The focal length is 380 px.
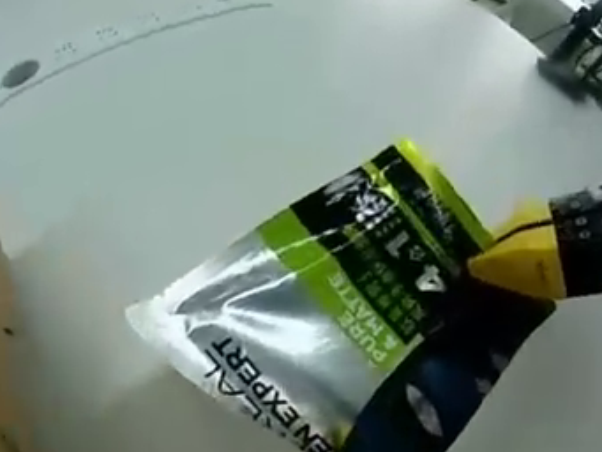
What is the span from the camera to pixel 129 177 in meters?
0.197

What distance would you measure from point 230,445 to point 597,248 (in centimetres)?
16.7

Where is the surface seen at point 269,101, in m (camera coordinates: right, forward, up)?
(-0.023, 0.250, 0.088)

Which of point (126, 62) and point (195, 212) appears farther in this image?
point (126, 62)

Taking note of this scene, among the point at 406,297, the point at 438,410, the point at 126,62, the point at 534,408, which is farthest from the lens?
the point at 126,62

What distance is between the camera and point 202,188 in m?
0.201

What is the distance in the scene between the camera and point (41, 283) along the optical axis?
155 mm

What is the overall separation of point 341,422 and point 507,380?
12.0cm

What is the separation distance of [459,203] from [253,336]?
115mm

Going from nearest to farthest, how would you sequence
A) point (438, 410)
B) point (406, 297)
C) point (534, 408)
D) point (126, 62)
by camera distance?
point (438, 410)
point (406, 297)
point (534, 408)
point (126, 62)

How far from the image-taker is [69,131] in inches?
8.25

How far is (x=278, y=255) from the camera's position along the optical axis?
0.139 metres

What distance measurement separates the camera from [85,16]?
295 millimetres

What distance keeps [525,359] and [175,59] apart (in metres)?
0.324

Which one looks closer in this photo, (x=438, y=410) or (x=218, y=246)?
(x=438, y=410)

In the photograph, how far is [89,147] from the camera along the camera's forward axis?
20.5 cm

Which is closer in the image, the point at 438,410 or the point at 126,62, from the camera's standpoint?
the point at 438,410

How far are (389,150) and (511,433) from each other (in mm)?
166

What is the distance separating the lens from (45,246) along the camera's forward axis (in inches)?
6.54

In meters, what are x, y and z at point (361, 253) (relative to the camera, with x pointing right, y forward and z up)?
(0.024, 0.149, -0.011)

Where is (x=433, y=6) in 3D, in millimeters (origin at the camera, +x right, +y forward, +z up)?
(179, 448, 328)

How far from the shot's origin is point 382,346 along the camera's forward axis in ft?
0.430
